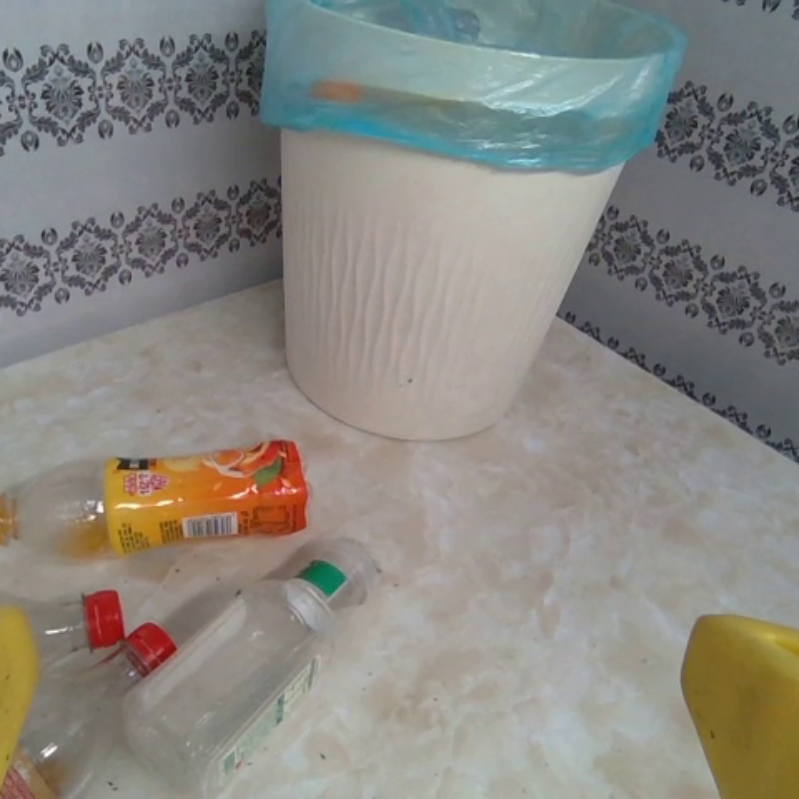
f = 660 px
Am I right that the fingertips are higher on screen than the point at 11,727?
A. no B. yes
B.
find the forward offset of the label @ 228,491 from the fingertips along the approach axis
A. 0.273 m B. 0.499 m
A.
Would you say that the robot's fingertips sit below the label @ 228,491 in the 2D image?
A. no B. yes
B.
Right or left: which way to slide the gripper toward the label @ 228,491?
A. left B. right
A.
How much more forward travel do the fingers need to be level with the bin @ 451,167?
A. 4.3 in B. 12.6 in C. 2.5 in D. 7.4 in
B.
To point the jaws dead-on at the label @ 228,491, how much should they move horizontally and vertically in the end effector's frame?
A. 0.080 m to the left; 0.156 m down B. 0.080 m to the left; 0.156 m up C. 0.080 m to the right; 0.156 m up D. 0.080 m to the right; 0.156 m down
A.
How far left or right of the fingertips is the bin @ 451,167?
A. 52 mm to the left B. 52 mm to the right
B.
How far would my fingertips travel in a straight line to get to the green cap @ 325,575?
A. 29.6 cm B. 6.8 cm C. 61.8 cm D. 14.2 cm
A.
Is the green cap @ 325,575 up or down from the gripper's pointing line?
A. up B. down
B.
